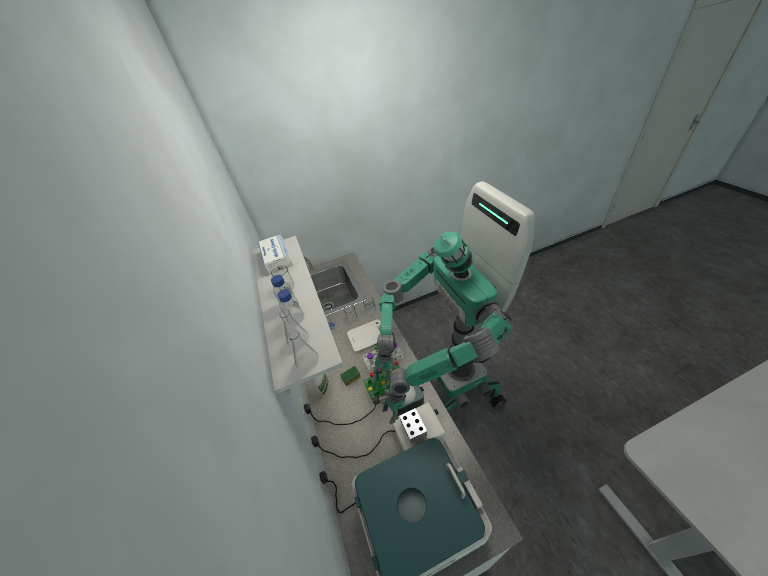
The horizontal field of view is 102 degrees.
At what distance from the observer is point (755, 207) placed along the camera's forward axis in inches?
145.49

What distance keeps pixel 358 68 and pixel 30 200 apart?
6.256ft

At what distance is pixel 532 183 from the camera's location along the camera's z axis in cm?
290.7

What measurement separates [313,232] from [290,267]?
2.985 ft

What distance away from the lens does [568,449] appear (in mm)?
2134

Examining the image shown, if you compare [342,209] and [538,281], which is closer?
[342,209]

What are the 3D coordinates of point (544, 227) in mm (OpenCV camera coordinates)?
(1732, -653, 3371)

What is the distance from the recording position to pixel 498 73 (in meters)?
2.152

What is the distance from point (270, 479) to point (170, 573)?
40.5cm

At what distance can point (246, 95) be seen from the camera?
1.697 m

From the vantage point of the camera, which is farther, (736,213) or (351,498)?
(736,213)

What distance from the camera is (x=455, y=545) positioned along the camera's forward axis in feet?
3.248

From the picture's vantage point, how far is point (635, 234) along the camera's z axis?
362.4cm

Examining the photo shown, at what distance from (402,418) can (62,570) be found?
125.0 centimetres

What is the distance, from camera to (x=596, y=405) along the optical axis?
231.7cm

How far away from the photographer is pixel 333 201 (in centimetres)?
226.3

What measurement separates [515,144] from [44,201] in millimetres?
2863

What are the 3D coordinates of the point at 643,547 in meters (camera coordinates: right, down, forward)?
(1.446, 1.446, 1.741)

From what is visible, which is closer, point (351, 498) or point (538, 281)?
point (351, 498)

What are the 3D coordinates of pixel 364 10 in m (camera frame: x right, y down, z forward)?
(-0.104, -1.481, 1.668)

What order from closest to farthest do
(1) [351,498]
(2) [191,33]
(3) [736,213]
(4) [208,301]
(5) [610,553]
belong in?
(4) [208,301], (1) [351,498], (2) [191,33], (5) [610,553], (3) [736,213]

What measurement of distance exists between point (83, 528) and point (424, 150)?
242.4 cm

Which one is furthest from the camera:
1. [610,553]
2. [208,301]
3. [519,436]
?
[519,436]
